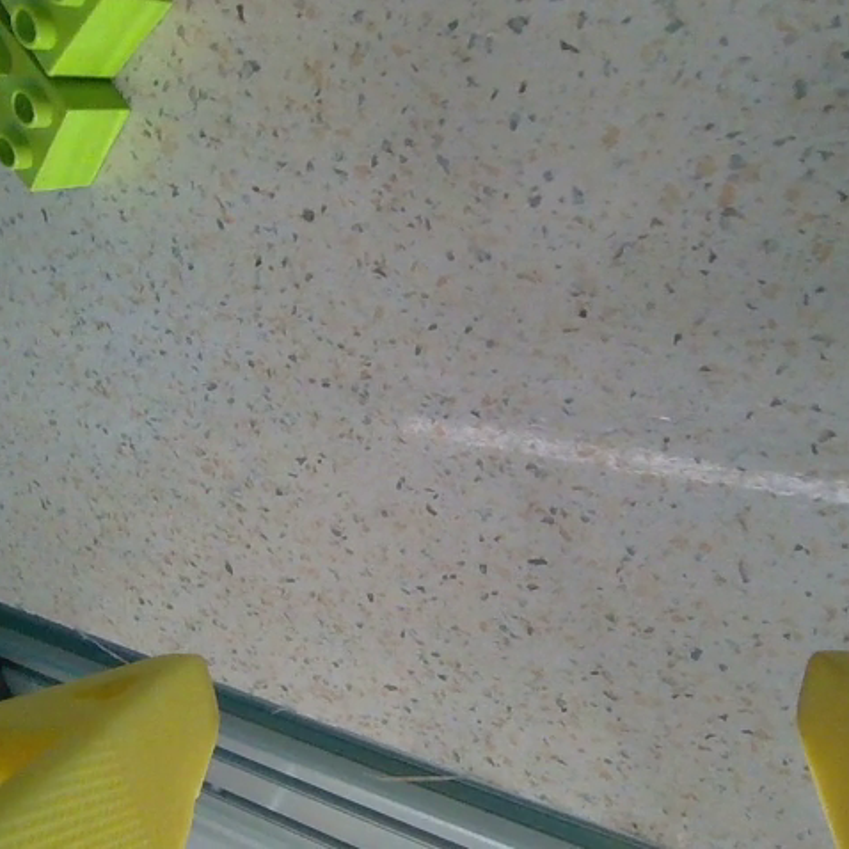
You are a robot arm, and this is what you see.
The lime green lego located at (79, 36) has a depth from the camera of 16.3 centimetres.
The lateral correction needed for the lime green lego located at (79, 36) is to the left.
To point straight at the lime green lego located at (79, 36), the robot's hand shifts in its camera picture up.
